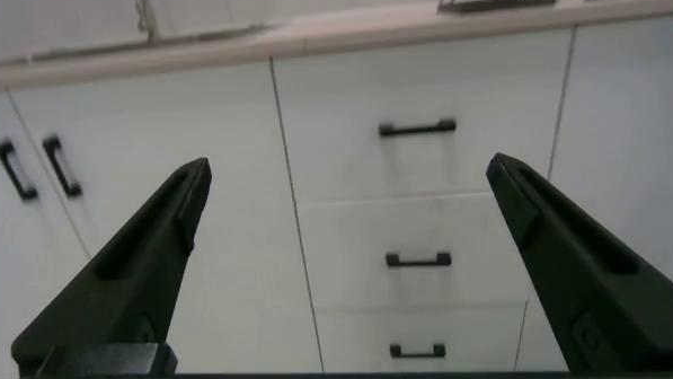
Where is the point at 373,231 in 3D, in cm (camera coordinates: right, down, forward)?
(5.9, 6.8, 58.9)

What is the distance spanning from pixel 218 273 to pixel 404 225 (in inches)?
13.18

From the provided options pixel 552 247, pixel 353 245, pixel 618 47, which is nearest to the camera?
pixel 552 247

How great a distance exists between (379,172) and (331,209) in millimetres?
95

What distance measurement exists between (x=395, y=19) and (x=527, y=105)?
21.0cm

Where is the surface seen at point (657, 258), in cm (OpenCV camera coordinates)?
(51.0, 11.0, 59.4)

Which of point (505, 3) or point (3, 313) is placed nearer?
point (505, 3)

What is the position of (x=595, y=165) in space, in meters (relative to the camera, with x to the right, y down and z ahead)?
(0.366, -0.034, 0.526)

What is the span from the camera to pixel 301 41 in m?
0.47

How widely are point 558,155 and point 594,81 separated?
102 millimetres

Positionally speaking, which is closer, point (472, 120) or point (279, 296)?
point (472, 120)

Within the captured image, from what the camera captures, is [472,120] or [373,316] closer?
[472,120]

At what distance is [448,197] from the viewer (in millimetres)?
557

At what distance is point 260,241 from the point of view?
2.002ft

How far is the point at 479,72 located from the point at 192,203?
46.3 cm

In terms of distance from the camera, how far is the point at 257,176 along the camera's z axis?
1.837 feet

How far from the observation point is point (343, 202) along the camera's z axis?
570mm

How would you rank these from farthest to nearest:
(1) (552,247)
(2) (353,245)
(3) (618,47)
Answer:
(2) (353,245) > (3) (618,47) > (1) (552,247)

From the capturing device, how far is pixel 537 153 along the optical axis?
1.711 feet

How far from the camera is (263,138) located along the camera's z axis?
53.4 cm

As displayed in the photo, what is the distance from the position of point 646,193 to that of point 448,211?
0.28 m

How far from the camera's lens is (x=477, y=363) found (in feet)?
2.33

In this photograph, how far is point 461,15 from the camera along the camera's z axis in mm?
471
